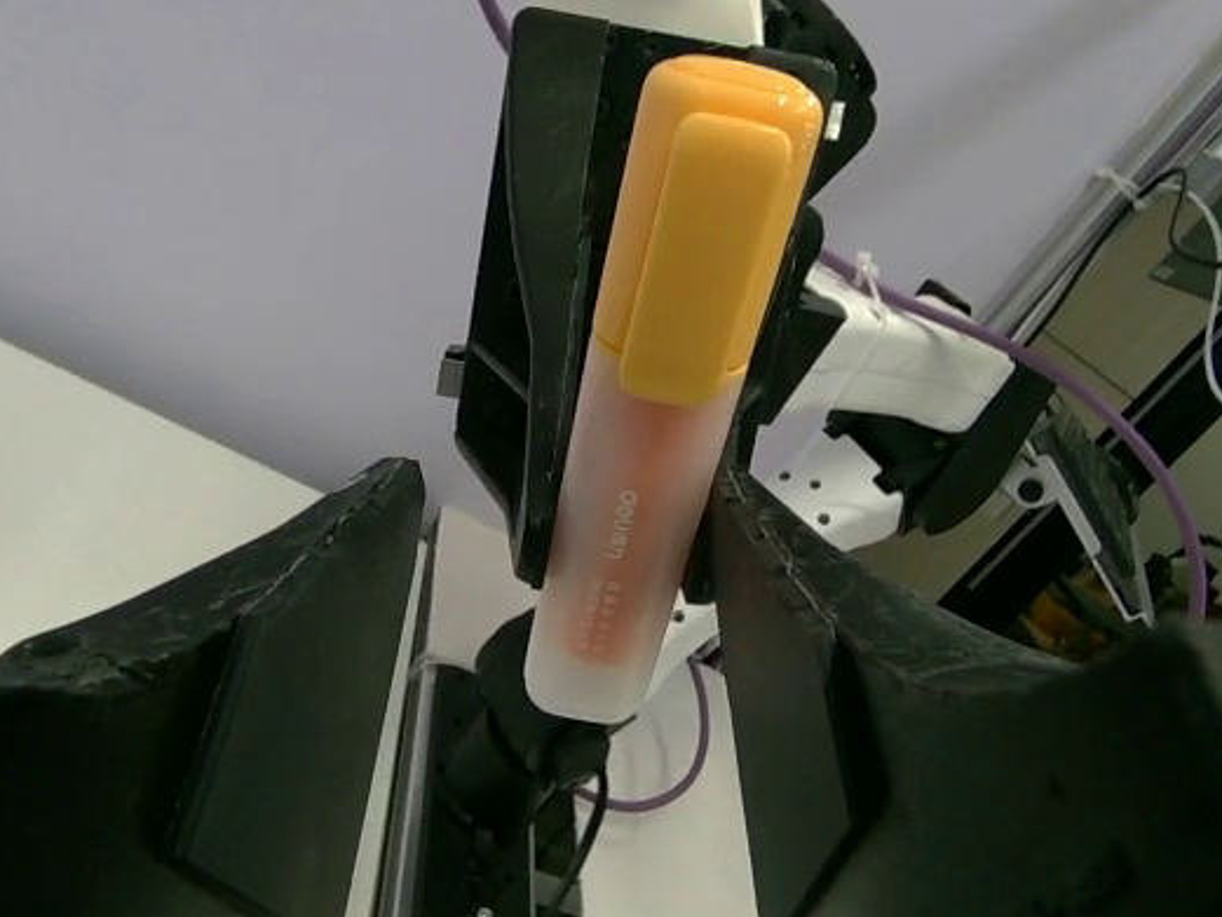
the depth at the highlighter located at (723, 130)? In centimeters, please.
~11.2 centimeters
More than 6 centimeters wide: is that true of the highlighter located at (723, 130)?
nope
